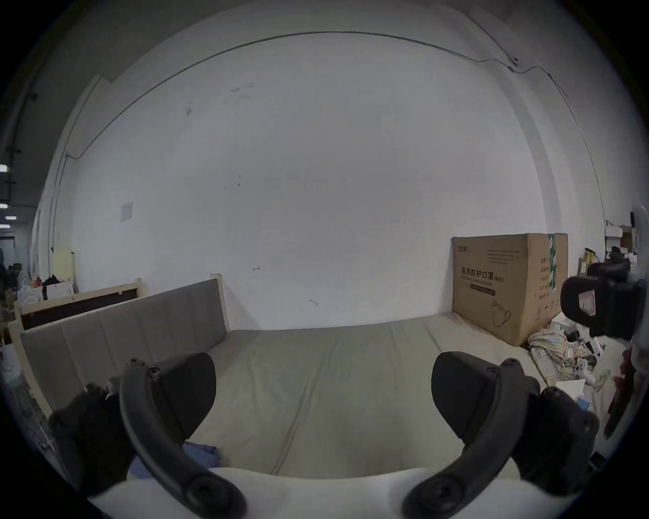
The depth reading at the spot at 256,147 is 42 inches.
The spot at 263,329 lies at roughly 44 inches from the camera.
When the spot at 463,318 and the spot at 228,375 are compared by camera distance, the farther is the spot at 463,318.
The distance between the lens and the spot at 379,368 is 25 inches.
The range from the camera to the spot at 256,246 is 43 inches.
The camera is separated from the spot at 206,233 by 44 inches.
